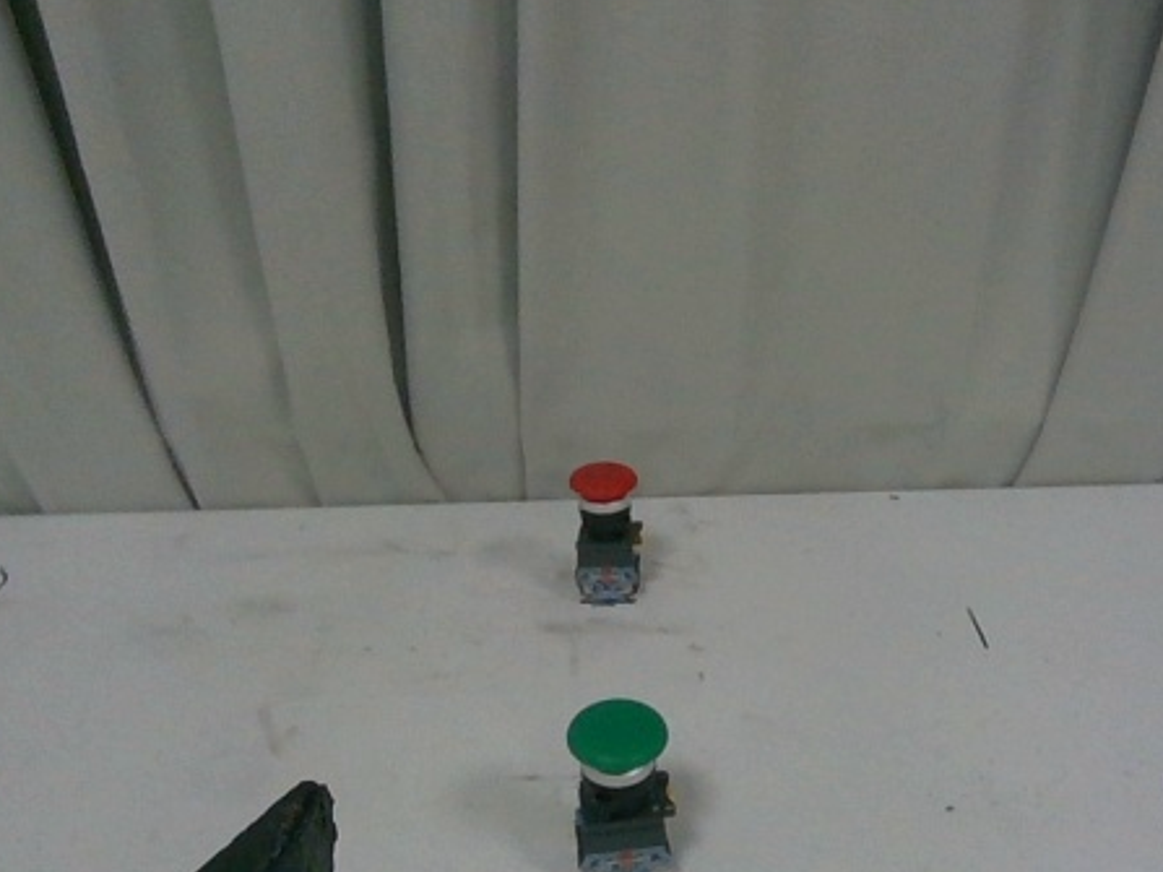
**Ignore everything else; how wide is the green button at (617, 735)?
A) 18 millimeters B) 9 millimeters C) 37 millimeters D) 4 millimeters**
C) 37 millimeters

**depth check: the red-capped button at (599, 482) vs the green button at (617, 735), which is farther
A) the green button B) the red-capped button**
B) the red-capped button

